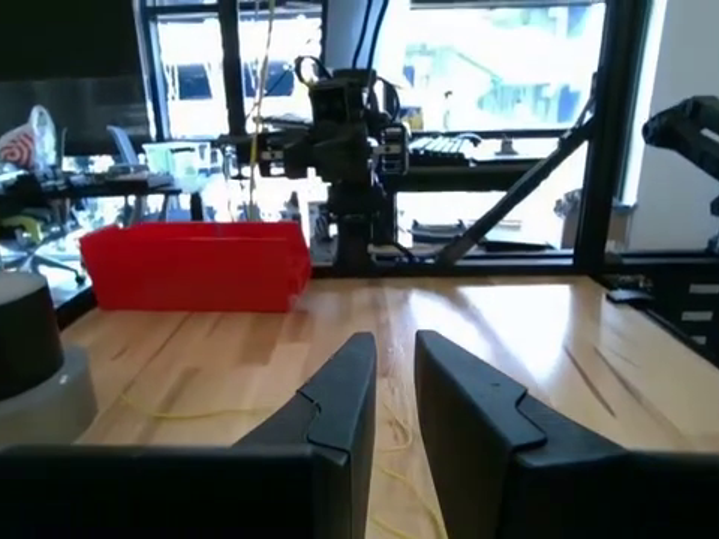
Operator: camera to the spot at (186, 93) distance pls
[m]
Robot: Around 3.442 meters.
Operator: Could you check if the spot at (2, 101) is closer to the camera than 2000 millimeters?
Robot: No.
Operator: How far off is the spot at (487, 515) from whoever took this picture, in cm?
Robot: Around 6.3 centimeters.
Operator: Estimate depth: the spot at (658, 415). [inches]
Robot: Around 17.4 inches.
